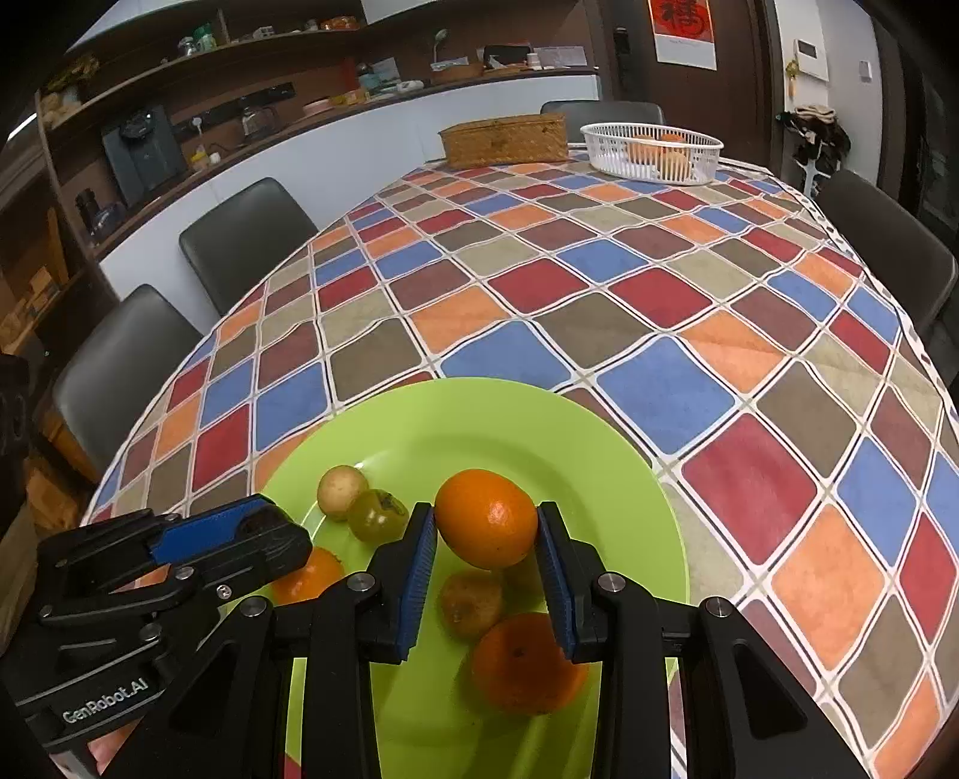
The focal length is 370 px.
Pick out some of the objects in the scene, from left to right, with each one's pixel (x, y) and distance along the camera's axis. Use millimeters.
gray chair: [235, 244]; 735 mm
green plate: [430, 721]; 111 mm
brown wicker basket: [536, 138]; 569 mm
gray chair: [577, 114]; 756 mm
white plastic basket: [651, 153]; 428 mm

